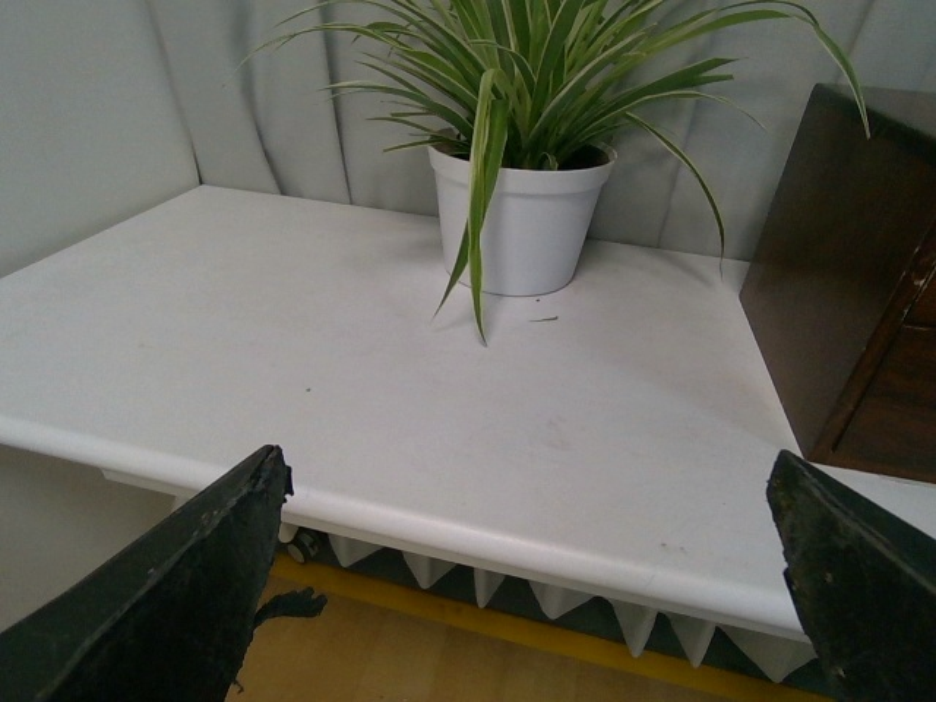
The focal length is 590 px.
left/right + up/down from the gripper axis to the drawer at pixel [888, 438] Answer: Shift 26.0 cm right and 16.3 cm down.
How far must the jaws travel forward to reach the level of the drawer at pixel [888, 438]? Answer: 21.7 cm or so.
